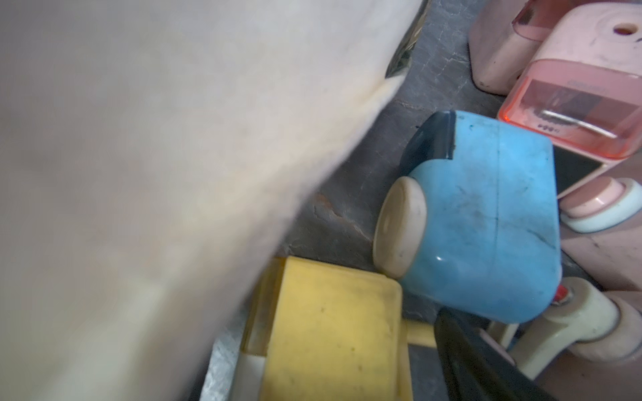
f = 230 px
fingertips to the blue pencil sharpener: 6.6cm.
